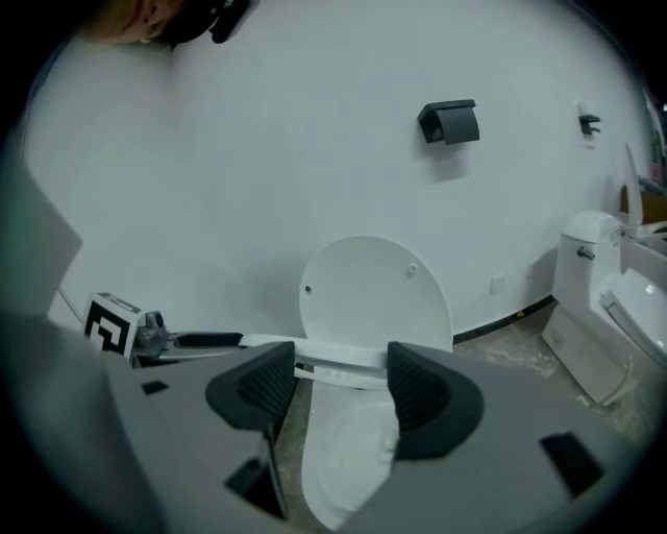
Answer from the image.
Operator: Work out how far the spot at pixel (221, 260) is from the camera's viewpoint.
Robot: around 67.7 cm
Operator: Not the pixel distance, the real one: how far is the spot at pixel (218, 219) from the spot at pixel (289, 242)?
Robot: around 41.2 cm
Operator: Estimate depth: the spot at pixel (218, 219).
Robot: around 66.1 cm
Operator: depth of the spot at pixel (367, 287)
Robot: around 33.8 cm
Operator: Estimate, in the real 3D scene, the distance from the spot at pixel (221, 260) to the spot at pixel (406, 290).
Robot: around 81.4 cm
